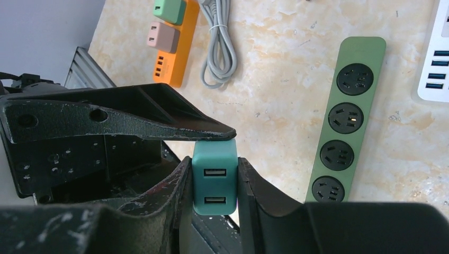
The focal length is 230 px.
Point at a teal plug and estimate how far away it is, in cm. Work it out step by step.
Location: (214, 161)
Endpoints: (213, 141), (217, 214)
Size in the image = √((217 - 213)² + (214 - 141)²) = 73 px
Actual size ≈ 4.3 cm
Distance = focal length · actual size / size in the image = 230 · 4.3 / 73 = 13.5 cm
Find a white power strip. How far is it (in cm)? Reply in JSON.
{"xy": [432, 91], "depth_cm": 22.1}
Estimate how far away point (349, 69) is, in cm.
25.9
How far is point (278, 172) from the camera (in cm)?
33.9
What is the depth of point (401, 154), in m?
0.259
